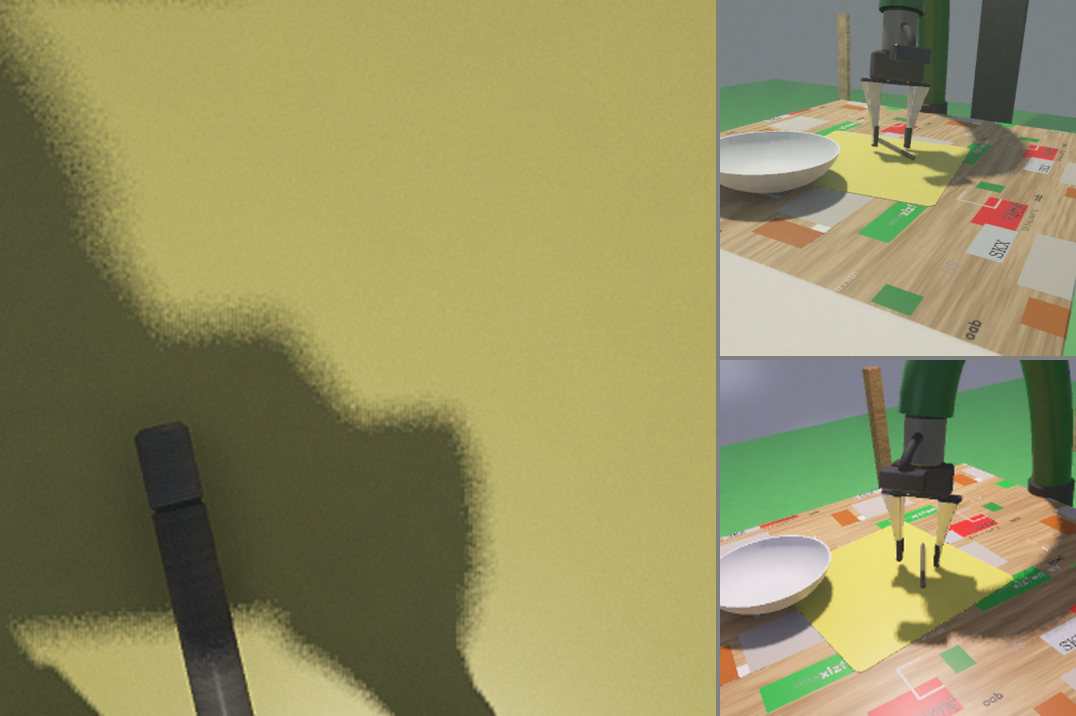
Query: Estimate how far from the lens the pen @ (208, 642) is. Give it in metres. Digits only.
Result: 0.141
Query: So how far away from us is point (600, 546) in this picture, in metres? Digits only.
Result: 0.157
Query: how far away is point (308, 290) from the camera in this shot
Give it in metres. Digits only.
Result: 0.155
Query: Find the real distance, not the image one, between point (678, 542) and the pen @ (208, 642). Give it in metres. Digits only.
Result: 0.078
